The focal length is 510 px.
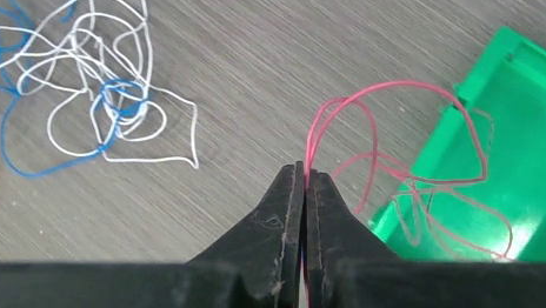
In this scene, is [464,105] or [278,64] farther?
[278,64]

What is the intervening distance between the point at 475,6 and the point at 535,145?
0.330 ft

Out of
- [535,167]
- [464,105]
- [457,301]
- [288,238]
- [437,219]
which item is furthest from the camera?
[437,219]

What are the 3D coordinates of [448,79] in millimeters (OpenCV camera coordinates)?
(120, -51, 336)

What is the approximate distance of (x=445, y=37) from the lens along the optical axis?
1.098 feet

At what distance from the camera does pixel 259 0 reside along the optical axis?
0.372 m

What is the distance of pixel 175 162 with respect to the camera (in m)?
0.403

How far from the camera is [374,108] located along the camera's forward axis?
0.353 m

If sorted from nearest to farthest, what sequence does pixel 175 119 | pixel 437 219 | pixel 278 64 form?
pixel 437 219
pixel 278 64
pixel 175 119

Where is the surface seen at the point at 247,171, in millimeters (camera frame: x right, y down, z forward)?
(-18, 12, 386)

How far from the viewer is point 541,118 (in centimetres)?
31.7

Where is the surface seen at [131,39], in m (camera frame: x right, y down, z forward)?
(-0.111, -0.091, 0.406)

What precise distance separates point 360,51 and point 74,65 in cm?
23.3

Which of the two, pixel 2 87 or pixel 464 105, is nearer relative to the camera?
pixel 464 105

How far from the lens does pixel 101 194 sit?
0.425m

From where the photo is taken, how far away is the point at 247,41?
0.377 meters

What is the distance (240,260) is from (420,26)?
29.6 centimetres

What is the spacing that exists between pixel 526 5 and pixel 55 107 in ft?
1.209

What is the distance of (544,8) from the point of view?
0.314 meters

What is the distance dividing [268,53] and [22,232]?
10.32 inches

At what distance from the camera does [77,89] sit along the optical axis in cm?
42.1

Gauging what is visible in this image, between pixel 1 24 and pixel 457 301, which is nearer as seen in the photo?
pixel 457 301

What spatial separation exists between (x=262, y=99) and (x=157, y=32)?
101mm
